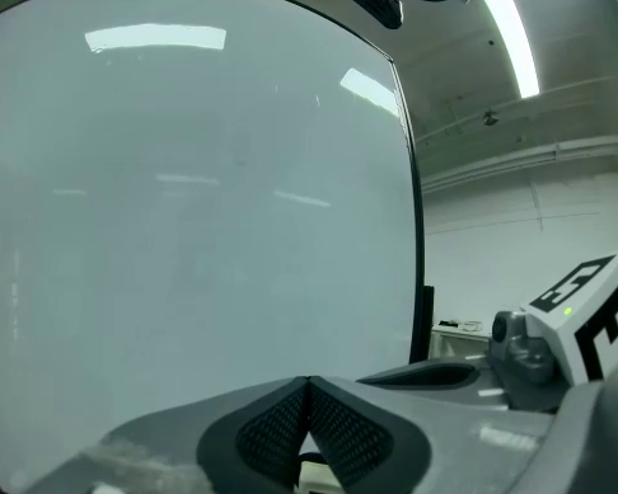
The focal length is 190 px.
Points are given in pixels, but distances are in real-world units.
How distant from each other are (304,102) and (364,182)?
0.126 metres

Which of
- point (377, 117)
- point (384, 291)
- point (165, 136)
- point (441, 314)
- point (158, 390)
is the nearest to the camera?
point (158, 390)

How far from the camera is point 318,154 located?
213 mm

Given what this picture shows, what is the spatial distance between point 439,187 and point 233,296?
11.178ft

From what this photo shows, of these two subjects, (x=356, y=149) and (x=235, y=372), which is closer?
(x=235, y=372)

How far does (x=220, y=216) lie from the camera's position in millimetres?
150

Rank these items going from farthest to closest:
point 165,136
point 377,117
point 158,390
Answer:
point 377,117 → point 165,136 → point 158,390

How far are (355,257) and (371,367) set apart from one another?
14.2 centimetres

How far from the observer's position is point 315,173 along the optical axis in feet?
0.677

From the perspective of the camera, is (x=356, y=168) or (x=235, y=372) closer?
(x=235, y=372)

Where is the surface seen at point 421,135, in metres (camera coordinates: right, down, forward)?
(1.672, -1.727, 2.534)

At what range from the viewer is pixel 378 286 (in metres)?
0.228

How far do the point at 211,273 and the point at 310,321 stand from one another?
0.101m

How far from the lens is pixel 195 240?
0.137 m

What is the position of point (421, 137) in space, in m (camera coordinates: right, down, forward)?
(1.668, -1.683, 2.536)

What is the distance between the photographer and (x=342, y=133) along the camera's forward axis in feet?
0.787

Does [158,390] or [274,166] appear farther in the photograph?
[274,166]

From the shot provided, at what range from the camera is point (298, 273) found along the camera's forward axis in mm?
176

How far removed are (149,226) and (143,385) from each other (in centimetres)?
12.4

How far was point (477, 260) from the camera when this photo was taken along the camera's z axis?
2121 mm

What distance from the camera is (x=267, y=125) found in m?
0.187

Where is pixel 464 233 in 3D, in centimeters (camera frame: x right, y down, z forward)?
(219.7, -26.5, 233.2)

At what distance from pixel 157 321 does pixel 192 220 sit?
0.083 meters
